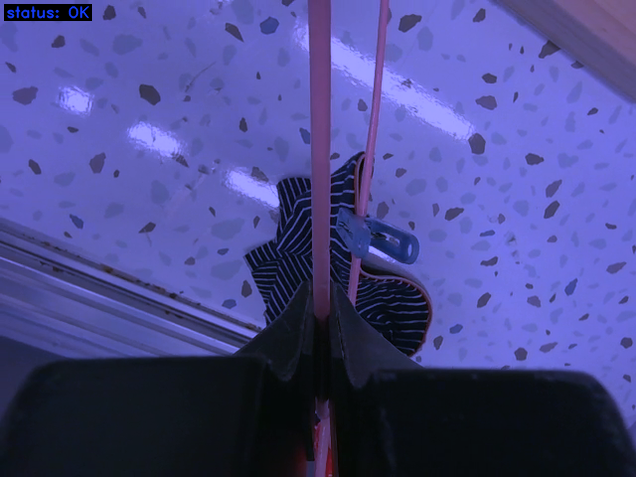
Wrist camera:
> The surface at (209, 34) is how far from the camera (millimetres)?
Around 321 mm
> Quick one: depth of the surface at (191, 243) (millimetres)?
Around 387 mm
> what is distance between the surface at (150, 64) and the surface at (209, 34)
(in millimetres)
Around 56 mm
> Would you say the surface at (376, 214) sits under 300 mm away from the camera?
No
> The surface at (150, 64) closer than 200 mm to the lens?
No
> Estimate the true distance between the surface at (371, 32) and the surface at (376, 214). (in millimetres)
Around 162 mm
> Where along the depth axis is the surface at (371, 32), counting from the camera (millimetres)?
Around 330 mm
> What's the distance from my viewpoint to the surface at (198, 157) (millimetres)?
Around 357 mm
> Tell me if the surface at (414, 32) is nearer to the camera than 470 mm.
Yes
